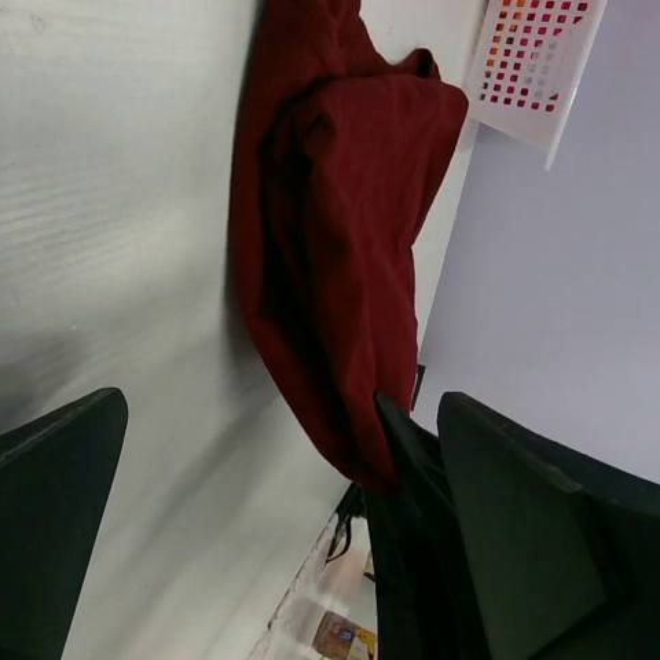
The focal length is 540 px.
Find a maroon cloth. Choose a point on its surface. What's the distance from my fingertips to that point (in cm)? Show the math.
Where the fingertips would meet: at (281, 400), depth ~ 14.9 cm
Maroon cloth: at (348, 134), depth ~ 22.6 cm
Ahead = object depth - fingertip depth = 22.6 - 14.9 = 7.7 cm
Right of the fingertips ~ 2.6 cm
Down from the fingertips ~ -10.3 cm
Total distance = sqrt(ahead**2 + right**2 + down**2) = sqrt(7.7**2 + 2.6**2 + (-10.3)**2) = 13.1 cm
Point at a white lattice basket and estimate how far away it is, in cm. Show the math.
Position in the image: (534, 44)
Opposite edges: (476, 50), (576, 84)
Span in pixels = sqrt((576 - 476)**2 + (84 - 50)**2) = 106 px
True span ~ 9.9 cm
Distance = focal length * true span / span in pixels = 540 * 9.9 / 106 = 50.4 cm
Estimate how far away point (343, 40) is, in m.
0.218
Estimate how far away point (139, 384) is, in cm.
18.2
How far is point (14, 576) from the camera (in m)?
0.093
